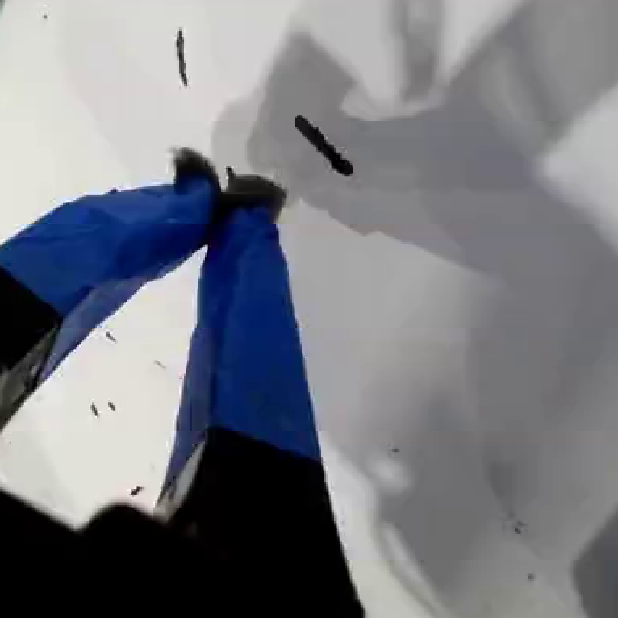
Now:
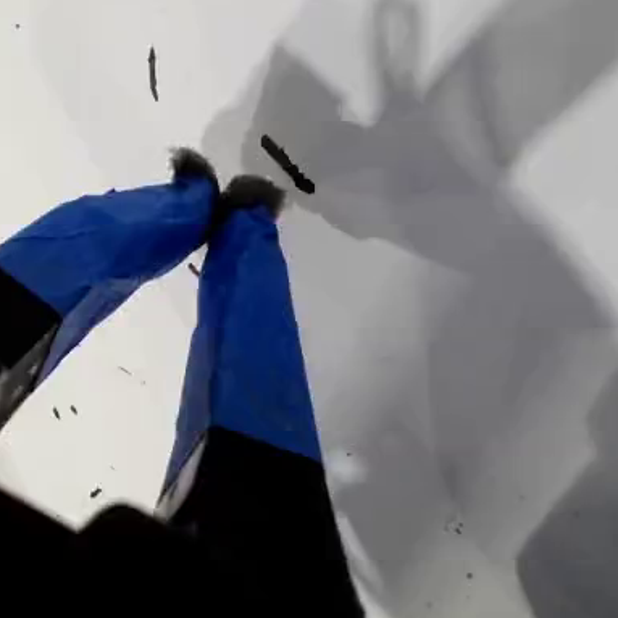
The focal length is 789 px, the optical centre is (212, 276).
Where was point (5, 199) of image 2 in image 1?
[40, 195]
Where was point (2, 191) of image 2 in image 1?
[36, 187]
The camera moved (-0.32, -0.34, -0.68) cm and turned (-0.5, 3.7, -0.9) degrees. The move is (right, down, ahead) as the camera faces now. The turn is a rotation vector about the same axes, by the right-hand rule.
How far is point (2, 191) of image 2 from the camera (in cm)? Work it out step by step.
In image 1: (36, 187)
Lens distortion: small
Corrected for the turn = (36, 187) rotated by (0.5, -3.7, 0.9) degrees = (-17, 175)
Shift in x = -17 − 2 = -19 px
Pixels from centre = -17 − 212 = -229 px
Depth = (focal length × move right − pixels from centre × move ahead) / shift = (789 × (-0.32) − (-229) × (-0.68)) / (-19) = (-252.48 − 155.72) / (-19) = -408.2 / (-19) = 21.5 cm
